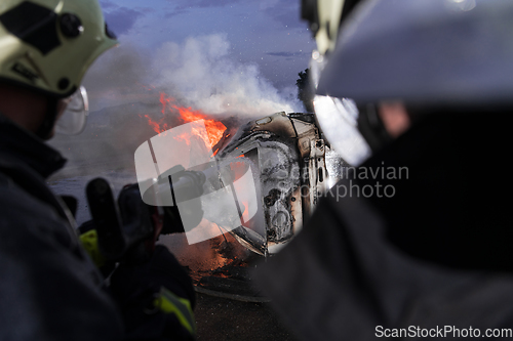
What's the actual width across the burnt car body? 1.60 m
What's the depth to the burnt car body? 3.48 m
